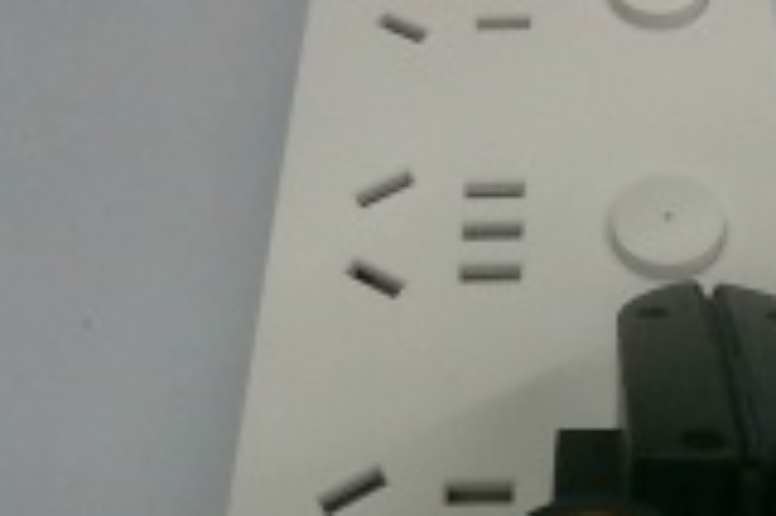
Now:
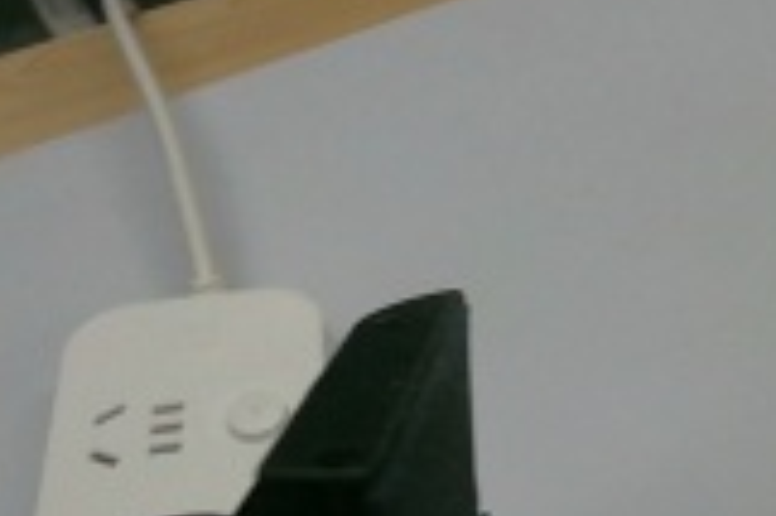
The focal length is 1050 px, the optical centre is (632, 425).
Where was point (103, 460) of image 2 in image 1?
[401, 31]
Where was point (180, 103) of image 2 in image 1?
out of view
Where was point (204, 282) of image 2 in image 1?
out of view
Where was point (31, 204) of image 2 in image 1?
out of view
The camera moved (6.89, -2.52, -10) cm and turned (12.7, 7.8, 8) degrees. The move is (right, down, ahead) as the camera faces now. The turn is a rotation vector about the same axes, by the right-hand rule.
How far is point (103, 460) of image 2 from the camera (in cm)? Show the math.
In image 1: (401, 31)
Lens distortion: small
With the camera's turn undone = (401, 31) rotated by (-12.7, -7.8, -8) degrees = (225, 313)
Shift in y = 313 − 460 = -147 px
Pixels from centre = 313 − 425 = -112 px
Depth = (focal length × move down − pixels from centre × move ahead) ÷ shift = (1050 × (-2.52) − (-112) × (-10)) ÷ (-147) = (-2646 − 1120) ÷ (-147) = -3766 ÷ (-147) = 25.6 cm
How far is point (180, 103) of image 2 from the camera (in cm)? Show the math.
In image 1: out of view, so can't triangulate
Estimated depth ≈ 40.2 cm
